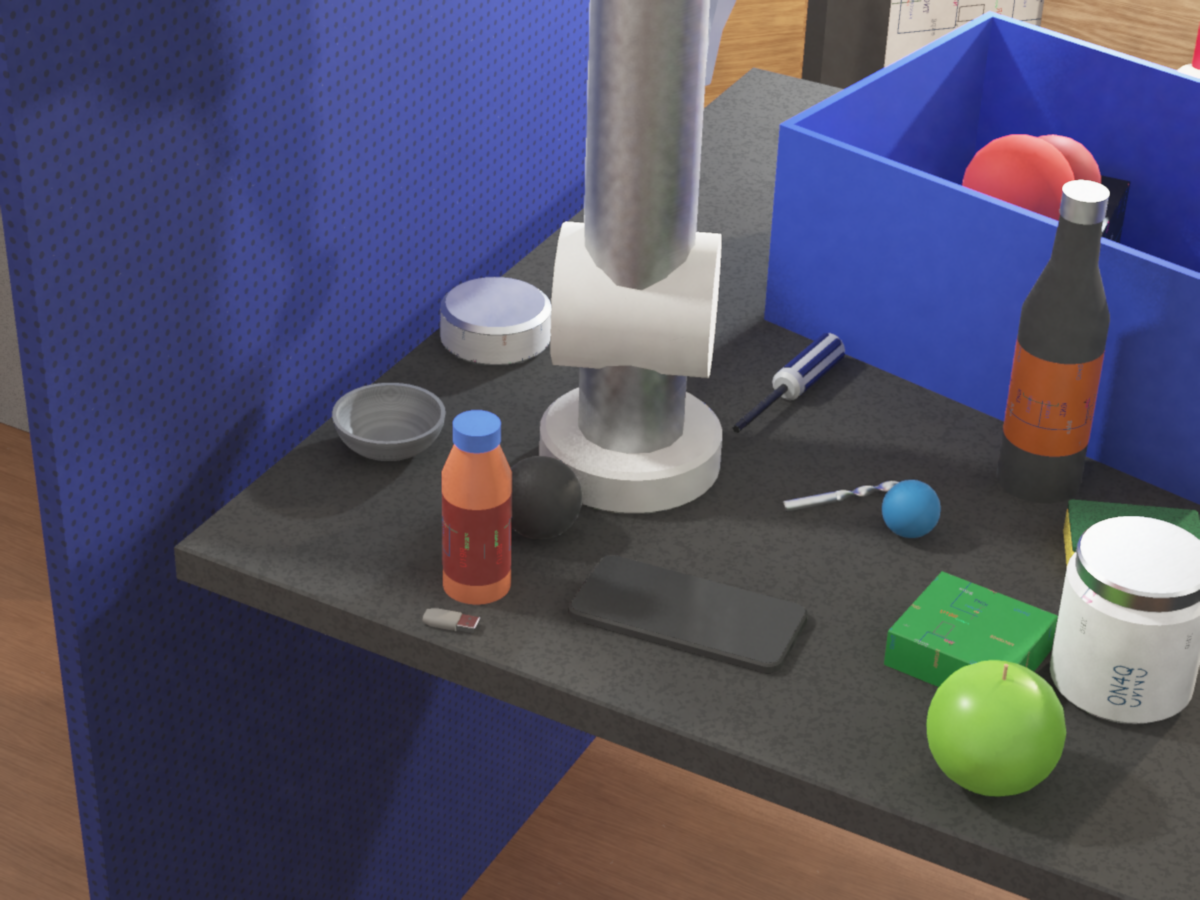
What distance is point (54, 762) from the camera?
8.395 feet

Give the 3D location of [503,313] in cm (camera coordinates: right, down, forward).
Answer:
(-7.4, -10.4, 174.0)

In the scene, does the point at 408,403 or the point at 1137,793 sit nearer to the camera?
the point at 1137,793

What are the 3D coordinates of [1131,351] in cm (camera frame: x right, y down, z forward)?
(37.2, -6.9, 159.9)

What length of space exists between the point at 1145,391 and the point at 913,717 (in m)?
0.34

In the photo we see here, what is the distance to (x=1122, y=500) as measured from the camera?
5.304 ft

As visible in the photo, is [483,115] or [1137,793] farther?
[483,115]

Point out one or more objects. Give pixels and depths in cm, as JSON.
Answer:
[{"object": "plug", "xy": [451, 620], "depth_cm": 146.7}, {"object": "can", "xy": [495, 321], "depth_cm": 173.0}]

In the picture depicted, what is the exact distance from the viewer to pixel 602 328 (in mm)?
1519

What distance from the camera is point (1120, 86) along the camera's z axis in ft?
6.09

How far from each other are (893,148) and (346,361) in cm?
47.8

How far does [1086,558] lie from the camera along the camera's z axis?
138.3 cm

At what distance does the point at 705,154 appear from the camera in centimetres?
205.7

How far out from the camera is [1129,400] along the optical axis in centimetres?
161.7

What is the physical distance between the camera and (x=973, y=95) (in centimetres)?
193.4

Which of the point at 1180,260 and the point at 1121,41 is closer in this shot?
the point at 1180,260

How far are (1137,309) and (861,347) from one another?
0.814 feet

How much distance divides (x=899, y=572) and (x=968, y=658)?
0.13 metres
